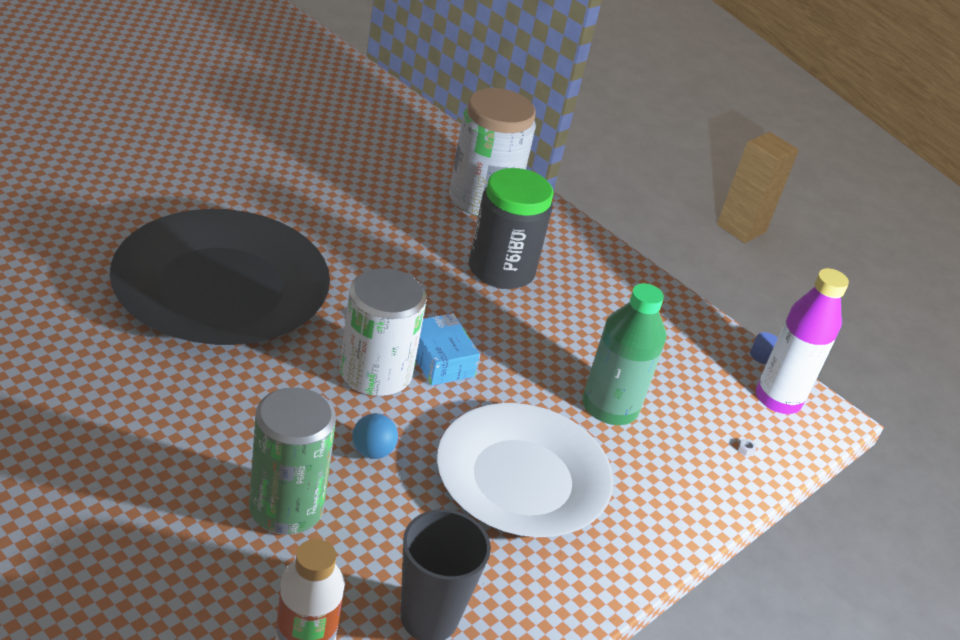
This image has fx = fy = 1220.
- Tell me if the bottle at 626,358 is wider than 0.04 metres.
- yes
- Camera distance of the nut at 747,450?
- 1.23 metres
